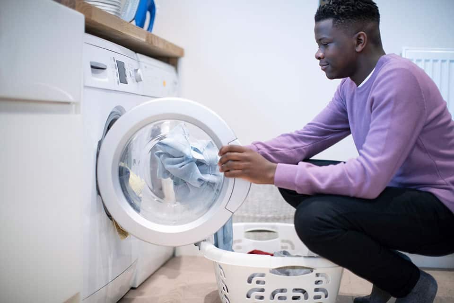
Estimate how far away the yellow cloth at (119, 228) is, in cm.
146.2
